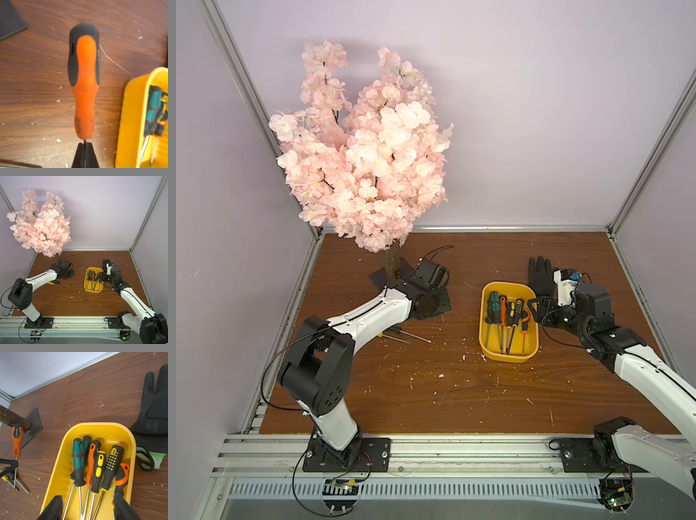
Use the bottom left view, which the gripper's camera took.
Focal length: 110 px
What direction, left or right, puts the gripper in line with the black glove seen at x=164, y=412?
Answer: Easy: right.
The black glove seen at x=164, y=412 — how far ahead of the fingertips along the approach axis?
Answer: Something like 16.2 cm.
